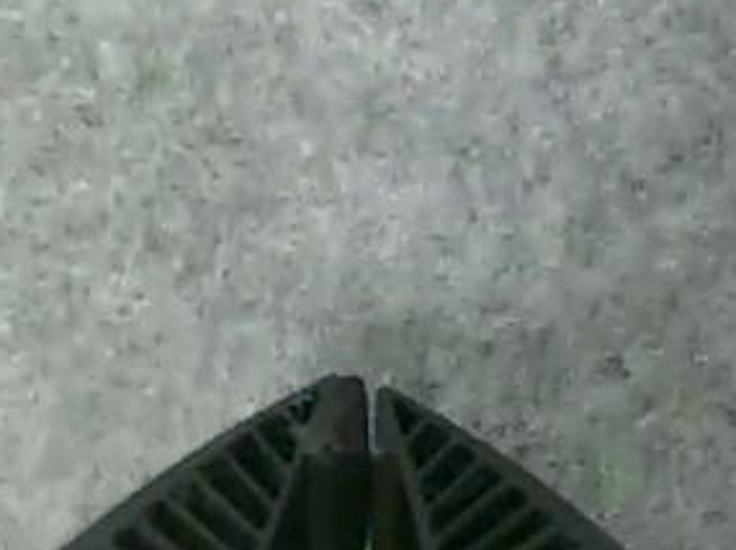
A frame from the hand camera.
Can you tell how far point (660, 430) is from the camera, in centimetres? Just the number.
13.9
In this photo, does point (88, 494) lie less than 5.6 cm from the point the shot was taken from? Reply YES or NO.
NO
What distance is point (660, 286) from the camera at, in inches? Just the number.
5.5
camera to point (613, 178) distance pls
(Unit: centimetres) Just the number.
14.0
